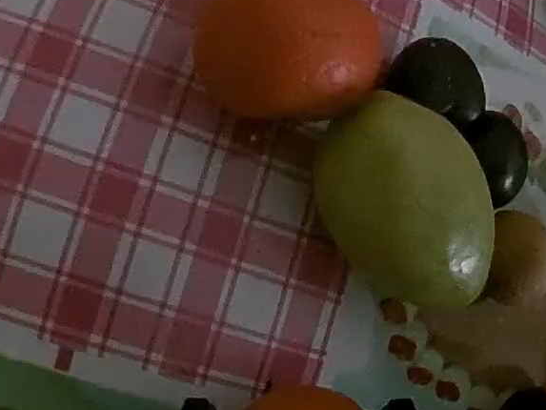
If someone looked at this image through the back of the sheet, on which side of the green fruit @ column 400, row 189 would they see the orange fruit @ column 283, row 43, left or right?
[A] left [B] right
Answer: [B]
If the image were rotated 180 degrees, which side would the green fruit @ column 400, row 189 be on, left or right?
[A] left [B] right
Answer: [A]
